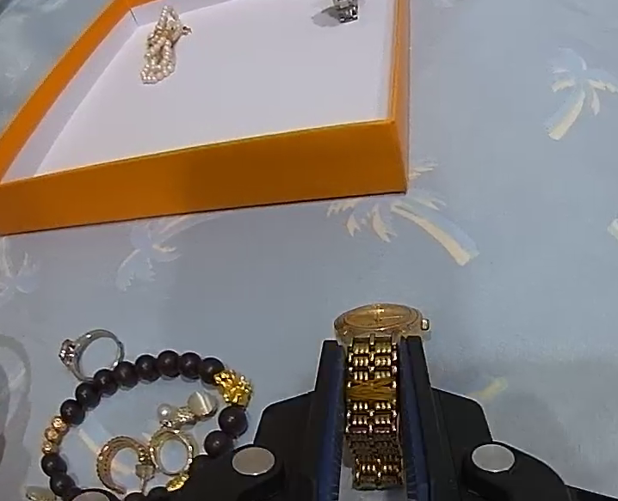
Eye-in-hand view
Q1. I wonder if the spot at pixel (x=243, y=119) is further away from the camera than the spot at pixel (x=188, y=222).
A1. Yes

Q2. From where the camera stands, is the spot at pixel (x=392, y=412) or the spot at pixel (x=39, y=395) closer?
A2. spot at pixel (x=392, y=412)

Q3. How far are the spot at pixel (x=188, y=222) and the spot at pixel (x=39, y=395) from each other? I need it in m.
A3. 0.088

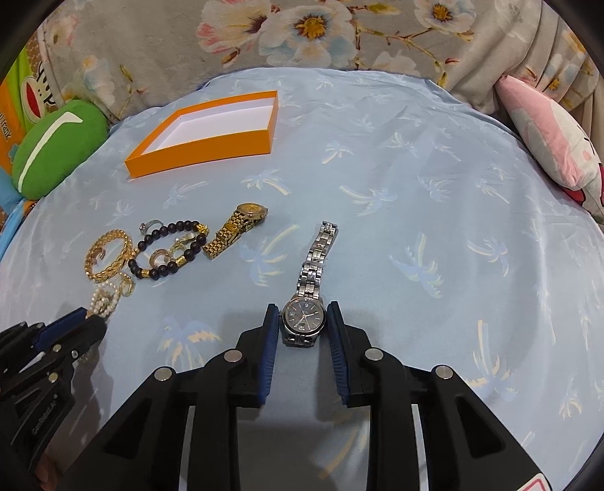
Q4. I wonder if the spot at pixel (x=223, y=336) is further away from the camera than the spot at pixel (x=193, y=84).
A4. No

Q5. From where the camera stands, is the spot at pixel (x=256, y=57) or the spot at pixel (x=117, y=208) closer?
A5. spot at pixel (x=117, y=208)

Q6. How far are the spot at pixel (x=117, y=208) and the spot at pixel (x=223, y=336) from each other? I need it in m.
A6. 0.222

